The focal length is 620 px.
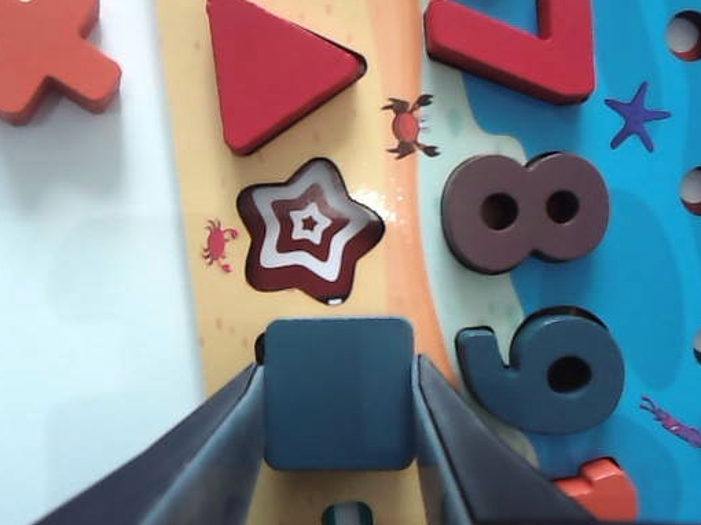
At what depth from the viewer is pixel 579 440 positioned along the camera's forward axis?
14.8cm

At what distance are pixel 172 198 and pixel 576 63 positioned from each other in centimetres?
9.6

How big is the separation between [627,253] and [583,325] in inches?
0.96

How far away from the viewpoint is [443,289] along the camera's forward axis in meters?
0.142

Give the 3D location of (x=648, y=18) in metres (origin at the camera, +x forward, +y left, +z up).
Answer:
(0.153, -0.073, 0.060)

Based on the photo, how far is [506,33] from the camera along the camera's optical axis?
139 mm

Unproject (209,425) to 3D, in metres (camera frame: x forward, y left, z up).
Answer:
(0.091, 0.020, -0.024)

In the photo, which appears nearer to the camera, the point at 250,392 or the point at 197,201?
the point at 250,392

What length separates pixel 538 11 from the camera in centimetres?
14.7

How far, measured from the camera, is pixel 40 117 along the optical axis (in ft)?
0.438

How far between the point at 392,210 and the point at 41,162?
0.074 metres

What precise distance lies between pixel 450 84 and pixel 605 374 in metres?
0.076

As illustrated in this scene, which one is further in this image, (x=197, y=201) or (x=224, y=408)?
(x=197, y=201)

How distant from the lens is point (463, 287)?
0.143 m

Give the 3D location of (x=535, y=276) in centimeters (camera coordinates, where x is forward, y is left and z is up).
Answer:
(14.6, -4.4, -0.3)

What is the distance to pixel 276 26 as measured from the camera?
12.9 centimetres

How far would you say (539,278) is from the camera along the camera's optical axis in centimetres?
14.7

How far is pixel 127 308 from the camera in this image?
0.446ft

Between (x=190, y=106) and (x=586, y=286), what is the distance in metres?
0.100

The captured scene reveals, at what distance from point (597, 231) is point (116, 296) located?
107 mm
